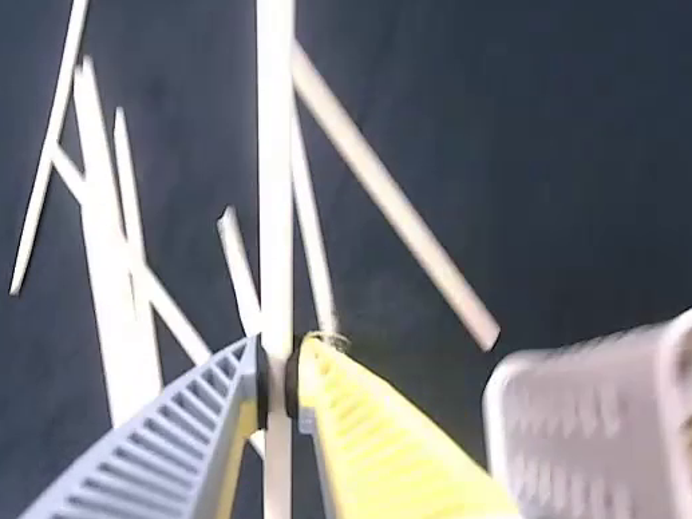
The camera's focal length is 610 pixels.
Question: Checking: how far is the point at (157, 277) from my camera right now? [centimeters] Leave out the unit.
Answer: 30.2

Question: Not the pixel distance, the real one: how far is the point at (157, 277) from the point at (651, 230)? [centimeters] Leave out the unit.
Answer: 24.9

Question: Is the separation between the point at (494, 191) and the camera under 20 cm?
Answer: no

Question: Is it the point at (553, 167) or the point at (384, 474) that's farther from the camera?
Answer: point at (553, 167)

Question: Determine whether the point at (651, 230) is located at a distance greater than 60 cm from the camera.
Answer: no

Question: Quick one: depth of the point at (651, 100)? [centimeters] Leave out the unit.
Answer: 32.8

Question: How far is the point at (494, 191) located from the point at (553, 167)? [centimeters] Leave out the unit.
Answer: 3.3

